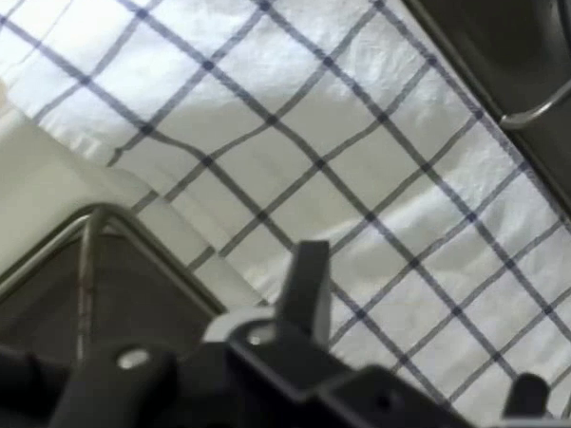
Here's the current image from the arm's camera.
What's the length of the vector from point <521, 33> to point <391, 109>? Give it in cm. Answer: 8.7 cm
What's the length of the vector from point <195, 381> to point <85, 256>? Give it in cm. Answer: 24.6 cm
What's the length of the vector from point <548, 171> to point <208, 35>? Give it in cm. Answer: 18.9 cm
For my depth test, please say which of point <85, 256> and point <195, 381> is the farther object. Answer: point <85, 256>
